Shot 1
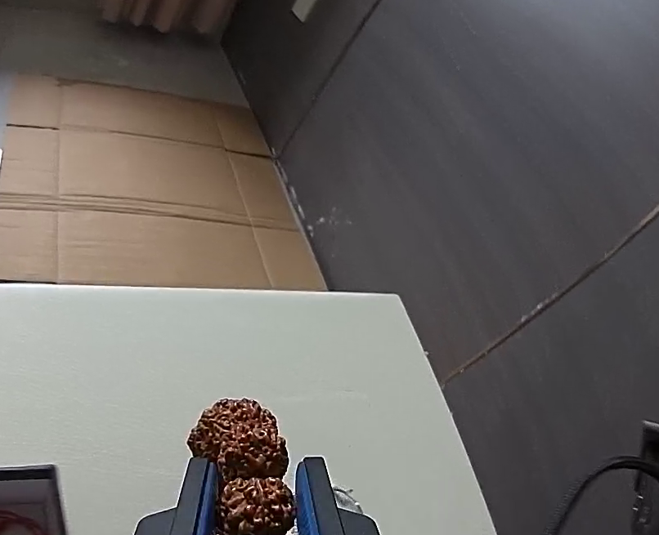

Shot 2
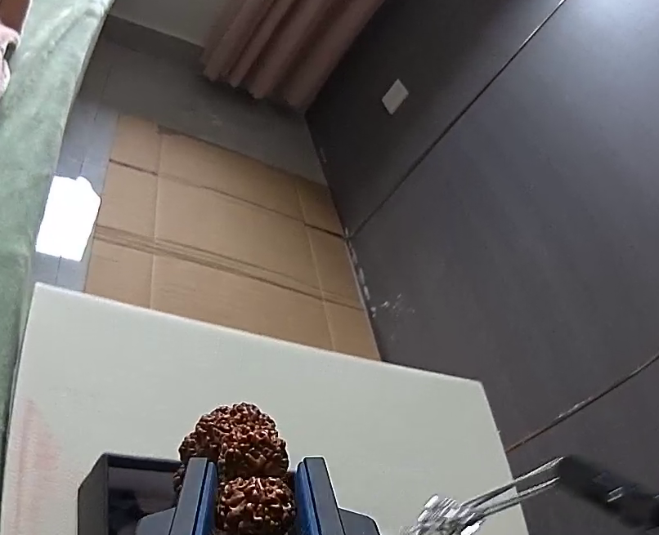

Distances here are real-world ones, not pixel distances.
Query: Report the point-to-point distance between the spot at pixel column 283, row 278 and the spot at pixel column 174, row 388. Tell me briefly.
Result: Best guess: 0.873 metres.
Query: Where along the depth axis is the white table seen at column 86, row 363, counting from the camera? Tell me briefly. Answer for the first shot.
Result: Estimated at 0.254 metres.
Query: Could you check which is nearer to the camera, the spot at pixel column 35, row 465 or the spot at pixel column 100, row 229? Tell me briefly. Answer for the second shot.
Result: The spot at pixel column 35, row 465 is nearer.
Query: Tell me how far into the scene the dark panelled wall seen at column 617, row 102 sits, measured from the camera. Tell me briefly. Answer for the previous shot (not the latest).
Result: About 0.603 metres.
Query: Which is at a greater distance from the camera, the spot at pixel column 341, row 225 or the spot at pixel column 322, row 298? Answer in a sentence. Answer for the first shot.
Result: The more distant is the spot at pixel column 341, row 225.
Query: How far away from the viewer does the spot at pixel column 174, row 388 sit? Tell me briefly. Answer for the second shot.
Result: The depth is 0.302 metres.
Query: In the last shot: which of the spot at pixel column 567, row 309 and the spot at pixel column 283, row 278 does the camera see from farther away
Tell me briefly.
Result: The spot at pixel column 283, row 278 is further.
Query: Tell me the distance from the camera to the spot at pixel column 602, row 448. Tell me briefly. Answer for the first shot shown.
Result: Approximately 0.582 metres.
